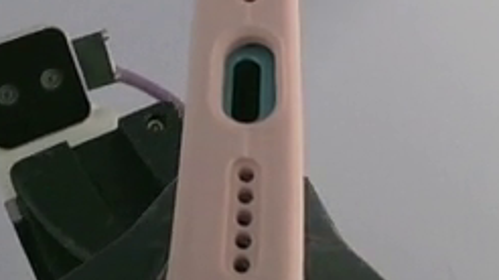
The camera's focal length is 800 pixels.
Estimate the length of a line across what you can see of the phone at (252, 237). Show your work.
Physical size ~ 1.4 cm
Endpoints: (173, 232), (303, 241)
Apparent size = sqrt((303 - 173)**2 + (241 - 232)**2) = 130 px
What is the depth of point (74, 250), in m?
0.259
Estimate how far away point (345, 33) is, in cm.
79.2
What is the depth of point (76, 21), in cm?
73.7
